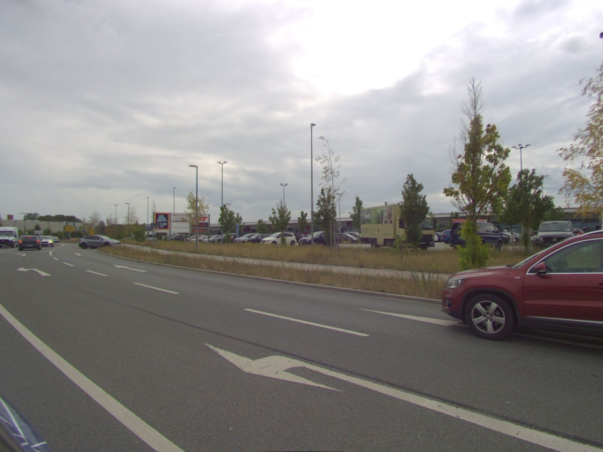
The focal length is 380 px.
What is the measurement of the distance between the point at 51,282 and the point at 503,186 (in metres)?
13.8

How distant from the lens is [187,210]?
119 feet

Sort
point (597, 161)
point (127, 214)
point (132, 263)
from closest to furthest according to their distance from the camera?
point (597, 161) → point (132, 263) → point (127, 214)

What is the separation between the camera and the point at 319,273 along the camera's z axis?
14796 mm

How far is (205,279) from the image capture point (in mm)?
14016

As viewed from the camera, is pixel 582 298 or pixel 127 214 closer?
pixel 582 298

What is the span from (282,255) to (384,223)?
959cm

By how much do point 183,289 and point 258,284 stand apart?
251 centimetres

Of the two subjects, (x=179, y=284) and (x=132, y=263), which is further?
(x=132, y=263)

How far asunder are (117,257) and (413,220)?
68.9 ft

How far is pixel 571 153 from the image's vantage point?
13.6 m

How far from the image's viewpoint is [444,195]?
10156mm

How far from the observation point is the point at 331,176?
2156 cm

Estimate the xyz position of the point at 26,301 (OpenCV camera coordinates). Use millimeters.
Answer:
(-6243, 1676, 8637)

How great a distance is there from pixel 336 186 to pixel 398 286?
10966 millimetres

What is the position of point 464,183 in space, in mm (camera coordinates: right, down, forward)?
(4263, -1085, 9768)

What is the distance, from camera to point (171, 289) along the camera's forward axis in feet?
35.9

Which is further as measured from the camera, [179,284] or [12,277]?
[12,277]

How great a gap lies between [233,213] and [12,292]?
121 ft

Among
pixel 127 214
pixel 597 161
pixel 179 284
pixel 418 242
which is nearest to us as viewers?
pixel 179 284

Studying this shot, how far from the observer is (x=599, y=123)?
42.6 feet

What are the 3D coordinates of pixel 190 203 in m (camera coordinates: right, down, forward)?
(-10.74, -2.16, 36.62)

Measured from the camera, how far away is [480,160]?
9.55 meters
